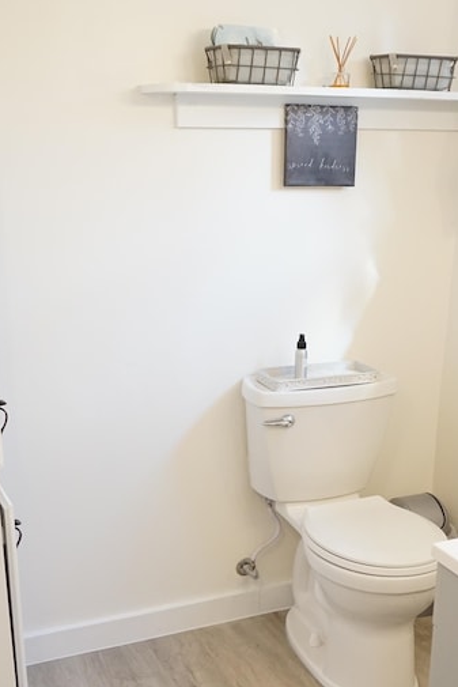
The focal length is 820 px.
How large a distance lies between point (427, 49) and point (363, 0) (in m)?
0.26

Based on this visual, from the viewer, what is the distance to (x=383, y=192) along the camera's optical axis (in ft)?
8.61

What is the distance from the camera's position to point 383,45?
2.53 metres

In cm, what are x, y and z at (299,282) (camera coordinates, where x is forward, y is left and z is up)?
(257, -22, 18)

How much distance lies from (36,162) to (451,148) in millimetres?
1309

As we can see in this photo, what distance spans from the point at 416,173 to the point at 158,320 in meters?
0.96

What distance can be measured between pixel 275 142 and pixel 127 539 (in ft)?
4.17

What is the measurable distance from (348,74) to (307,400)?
97cm

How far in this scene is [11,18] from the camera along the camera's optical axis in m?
2.12

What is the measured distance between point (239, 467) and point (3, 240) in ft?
3.28

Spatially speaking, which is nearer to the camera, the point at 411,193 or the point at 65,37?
the point at 65,37

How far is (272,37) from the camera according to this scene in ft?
7.54

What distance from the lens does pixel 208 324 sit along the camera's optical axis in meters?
2.48

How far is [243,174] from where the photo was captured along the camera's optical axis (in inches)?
96.2

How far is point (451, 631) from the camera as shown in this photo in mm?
1271

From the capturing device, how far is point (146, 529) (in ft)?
8.25

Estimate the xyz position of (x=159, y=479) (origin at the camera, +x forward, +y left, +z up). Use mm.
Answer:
(2507, 214, -421)

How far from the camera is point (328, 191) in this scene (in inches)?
101

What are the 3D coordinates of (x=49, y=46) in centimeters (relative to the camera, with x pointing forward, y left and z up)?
(217, 45, 74)
